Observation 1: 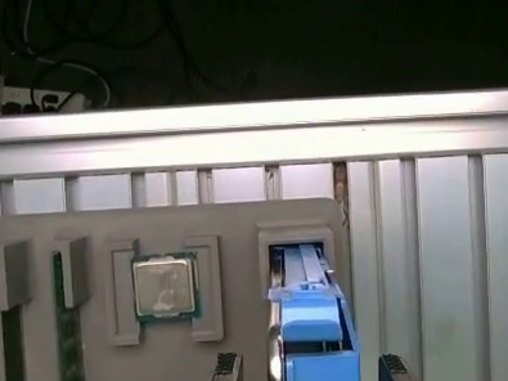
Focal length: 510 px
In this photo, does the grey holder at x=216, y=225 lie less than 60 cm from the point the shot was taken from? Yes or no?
Yes.
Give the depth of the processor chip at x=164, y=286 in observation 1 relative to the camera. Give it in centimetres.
29 cm.
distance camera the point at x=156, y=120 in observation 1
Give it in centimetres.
30 cm.
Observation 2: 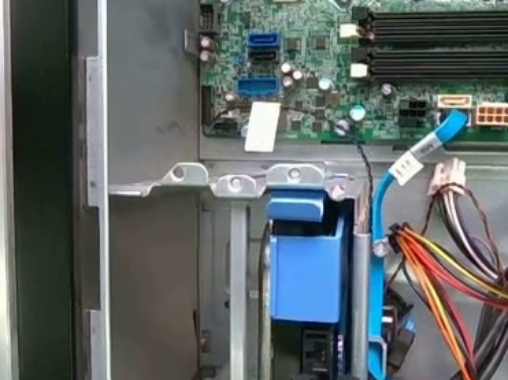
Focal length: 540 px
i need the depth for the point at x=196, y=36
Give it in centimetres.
31 cm.
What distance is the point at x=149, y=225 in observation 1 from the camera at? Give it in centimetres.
30 cm.
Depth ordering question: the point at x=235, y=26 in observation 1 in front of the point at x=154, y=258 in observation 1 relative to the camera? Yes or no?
No.
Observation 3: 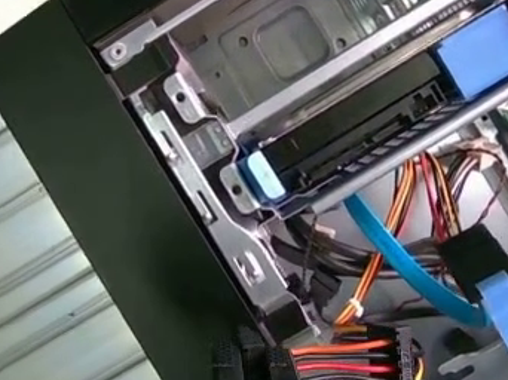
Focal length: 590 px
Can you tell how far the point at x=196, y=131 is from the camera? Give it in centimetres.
20 cm.
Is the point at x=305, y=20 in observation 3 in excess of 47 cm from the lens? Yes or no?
No.
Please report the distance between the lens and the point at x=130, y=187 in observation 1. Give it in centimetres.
31 cm.
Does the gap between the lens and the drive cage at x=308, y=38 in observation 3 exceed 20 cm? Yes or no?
Yes.
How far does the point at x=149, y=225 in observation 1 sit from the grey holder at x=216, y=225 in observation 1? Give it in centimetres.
4 cm.
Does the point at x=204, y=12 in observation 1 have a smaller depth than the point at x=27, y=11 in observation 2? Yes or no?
No.
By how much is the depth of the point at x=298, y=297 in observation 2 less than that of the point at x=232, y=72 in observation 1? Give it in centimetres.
96 cm.
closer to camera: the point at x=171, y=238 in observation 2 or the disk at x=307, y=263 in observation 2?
The disk at x=307, y=263 in observation 2.
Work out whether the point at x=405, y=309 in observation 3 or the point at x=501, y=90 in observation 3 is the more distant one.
The point at x=405, y=309 in observation 3.
